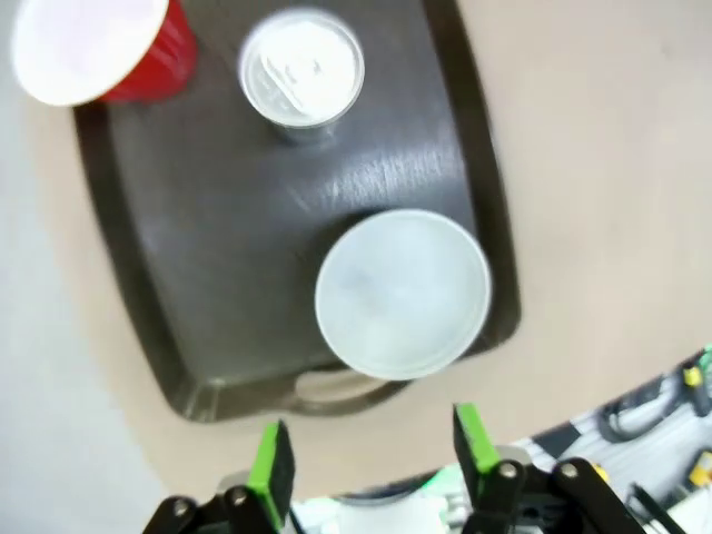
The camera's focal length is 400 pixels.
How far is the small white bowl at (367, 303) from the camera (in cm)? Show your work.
Physical span: about 12.4 cm
Edge pixels: (403, 209), (403, 379)
Span in the image = 379 - 209 = 170 px
Depth = focal length * physical span / span in the image = 400 * 12.4 / 170 = 29.2 cm
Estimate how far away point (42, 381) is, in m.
0.309
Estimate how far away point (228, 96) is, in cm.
25.9
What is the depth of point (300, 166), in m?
0.281
